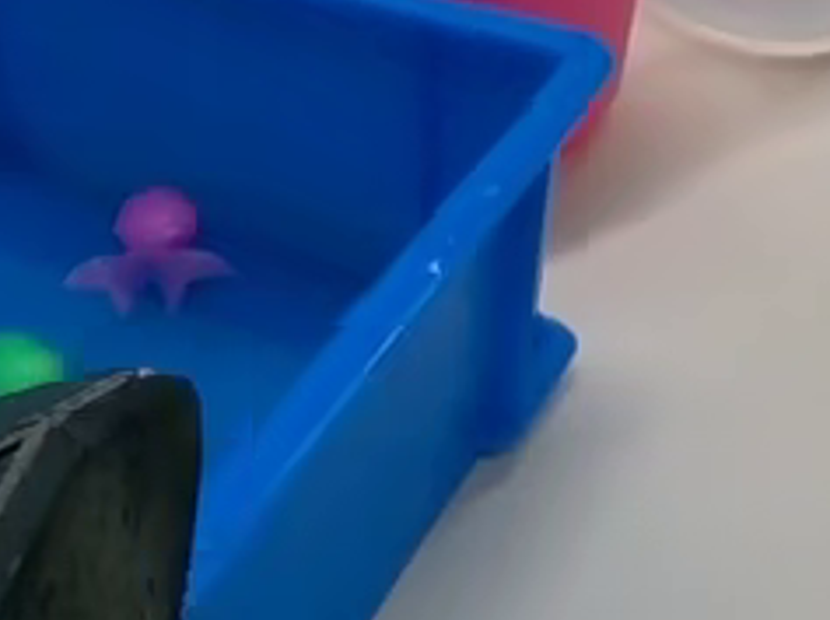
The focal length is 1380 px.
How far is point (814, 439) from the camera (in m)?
0.333
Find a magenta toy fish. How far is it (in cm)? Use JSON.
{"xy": [155, 229], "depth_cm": 32.1}
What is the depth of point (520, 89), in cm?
28.8
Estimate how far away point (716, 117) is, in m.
0.444
